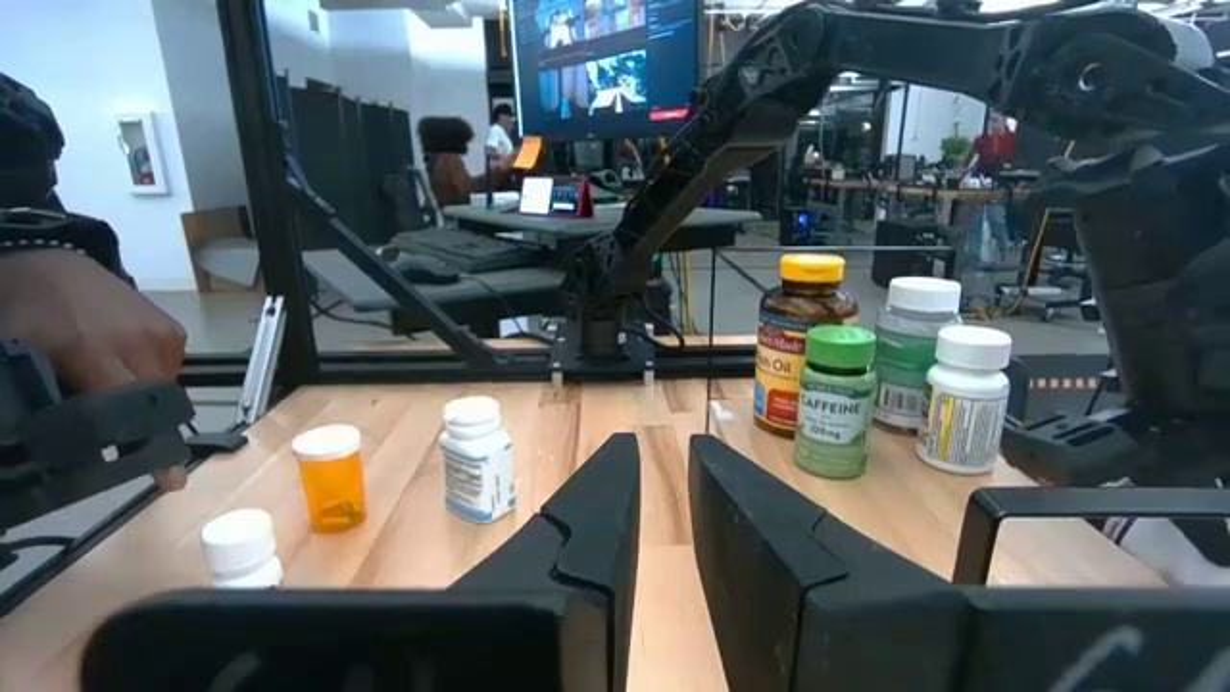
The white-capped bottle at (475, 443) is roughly 5 centimetres across.
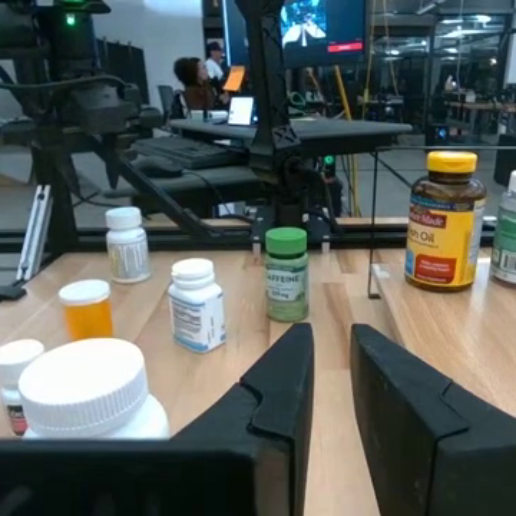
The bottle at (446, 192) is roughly 7 centimetres across.
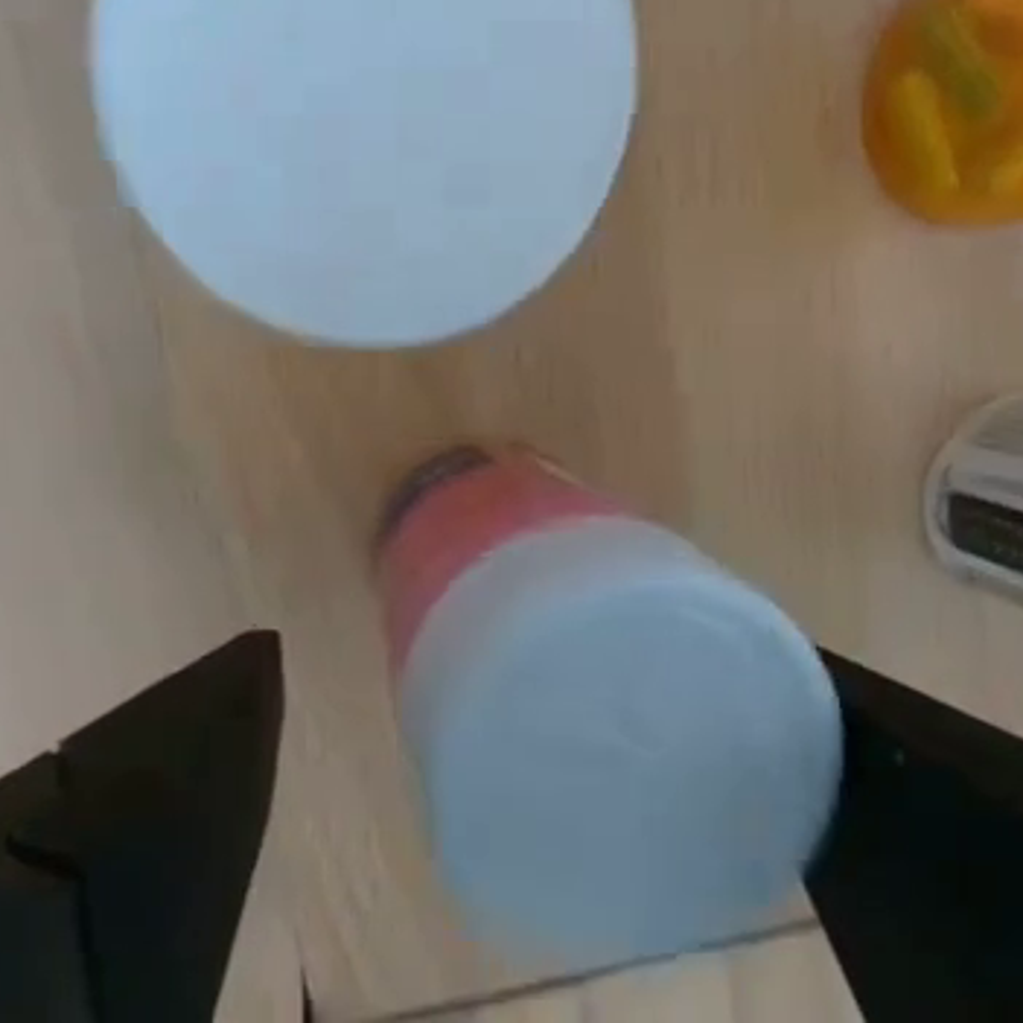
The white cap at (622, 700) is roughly 4 centimetres across.
